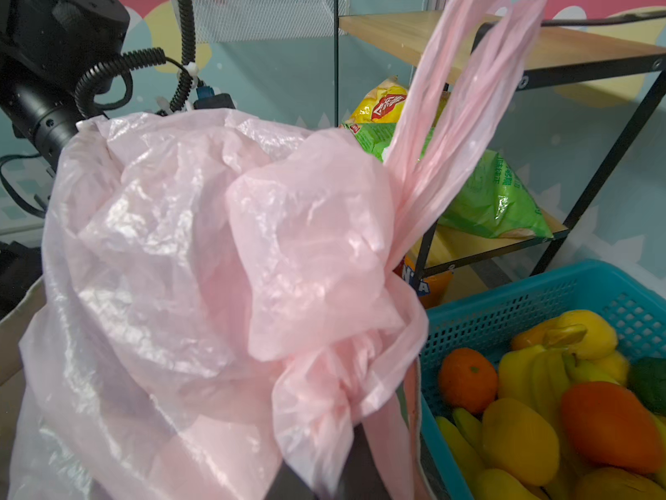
Prompt: Find the depth of the spot at pixel (566, 82). Say it as you would aloud.
Response: one hundred ninety-six millimetres

Prompt: What is the distance between the spot at pixel (438, 420) and the spot at pixel (80, 248), measured point to point? Say it as you would aloud.
Response: three hundred sixty-one millimetres

Prompt: closest to cam between the spot at pixel (60, 30) and the spot at pixel (581, 389)?
Response: the spot at pixel (60, 30)

